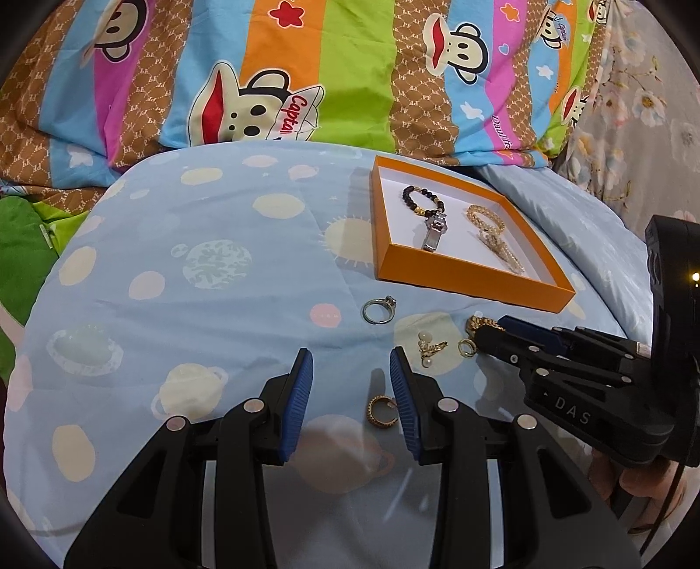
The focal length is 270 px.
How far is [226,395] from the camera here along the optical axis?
11.5 cm

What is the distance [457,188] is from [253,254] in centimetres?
29.0

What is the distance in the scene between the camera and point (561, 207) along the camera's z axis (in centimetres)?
42.0

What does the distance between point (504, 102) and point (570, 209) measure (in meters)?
0.33

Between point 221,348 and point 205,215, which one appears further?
point 205,215

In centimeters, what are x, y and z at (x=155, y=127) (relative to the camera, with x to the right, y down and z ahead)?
(-29.3, -23.8, 27.5)

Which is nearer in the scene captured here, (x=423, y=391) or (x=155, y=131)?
(x=423, y=391)

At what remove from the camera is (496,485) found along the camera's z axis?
0.328 ft

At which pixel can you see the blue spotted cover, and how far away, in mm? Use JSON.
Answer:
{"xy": [197, 307], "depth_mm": 145}

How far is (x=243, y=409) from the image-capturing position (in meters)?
0.07

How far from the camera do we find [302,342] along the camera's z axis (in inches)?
5.77

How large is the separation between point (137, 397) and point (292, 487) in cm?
8.9

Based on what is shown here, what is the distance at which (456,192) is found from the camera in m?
0.34

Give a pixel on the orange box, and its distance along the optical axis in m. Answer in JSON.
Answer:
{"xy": [473, 285], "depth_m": 0.194}

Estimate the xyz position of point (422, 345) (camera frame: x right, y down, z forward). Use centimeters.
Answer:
(4.6, 3.8, 16.1)

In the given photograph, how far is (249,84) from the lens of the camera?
301mm

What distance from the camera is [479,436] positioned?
0.06m

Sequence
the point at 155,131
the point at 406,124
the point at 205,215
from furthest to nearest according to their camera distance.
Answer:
1. the point at 406,124
2. the point at 155,131
3. the point at 205,215

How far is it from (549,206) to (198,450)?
0.57 m
